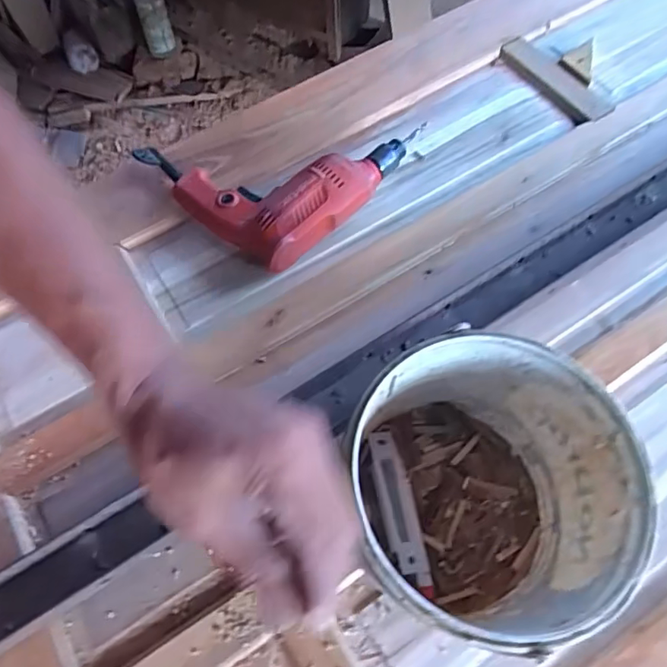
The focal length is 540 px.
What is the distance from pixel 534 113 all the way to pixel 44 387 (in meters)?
0.688

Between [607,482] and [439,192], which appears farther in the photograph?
[439,192]

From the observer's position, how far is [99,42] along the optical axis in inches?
74.32

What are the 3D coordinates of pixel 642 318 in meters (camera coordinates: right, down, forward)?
(0.327, -0.016, 0.586)

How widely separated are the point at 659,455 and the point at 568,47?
57.5 centimetres

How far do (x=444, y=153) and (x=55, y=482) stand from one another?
58.6cm

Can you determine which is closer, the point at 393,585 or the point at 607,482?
the point at 393,585

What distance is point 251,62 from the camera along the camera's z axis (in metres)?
1.789

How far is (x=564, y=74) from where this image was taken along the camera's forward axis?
2.453 ft

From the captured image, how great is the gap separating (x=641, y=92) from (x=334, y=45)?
0.957 metres

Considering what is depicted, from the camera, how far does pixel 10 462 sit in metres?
0.520

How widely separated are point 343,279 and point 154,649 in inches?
15.96

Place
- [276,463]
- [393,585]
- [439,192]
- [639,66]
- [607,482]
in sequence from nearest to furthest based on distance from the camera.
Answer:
[276,463], [393,585], [607,482], [439,192], [639,66]

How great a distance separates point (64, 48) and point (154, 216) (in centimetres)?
164.3

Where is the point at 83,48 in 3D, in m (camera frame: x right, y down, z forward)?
(-0.856, -0.974, 1.815)

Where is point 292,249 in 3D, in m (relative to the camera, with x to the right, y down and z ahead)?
(-0.045, -0.092, 0.589)

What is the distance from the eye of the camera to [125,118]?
182.1 centimetres

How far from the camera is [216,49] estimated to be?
6.267 ft

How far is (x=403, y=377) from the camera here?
1.283ft

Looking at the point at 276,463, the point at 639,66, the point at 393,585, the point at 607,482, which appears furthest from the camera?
the point at 639,66

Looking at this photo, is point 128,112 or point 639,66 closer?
point 639,66

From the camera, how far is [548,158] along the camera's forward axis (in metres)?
0.681

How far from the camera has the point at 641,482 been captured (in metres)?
0.335
